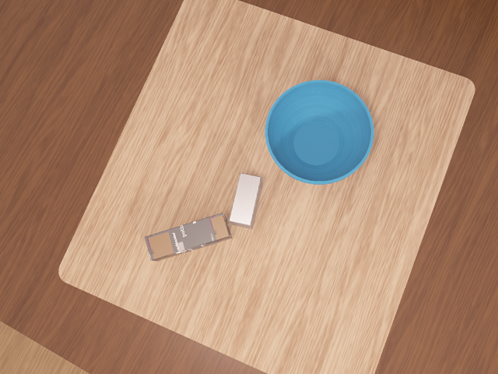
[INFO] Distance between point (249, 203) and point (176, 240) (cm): 10.3 centimeters
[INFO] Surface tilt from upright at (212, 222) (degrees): 90°
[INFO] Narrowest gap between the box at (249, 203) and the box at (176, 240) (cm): 0.6 centimeters
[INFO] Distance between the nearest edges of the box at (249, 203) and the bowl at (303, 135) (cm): 2.4 centimeters
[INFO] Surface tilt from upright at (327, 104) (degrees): 37°
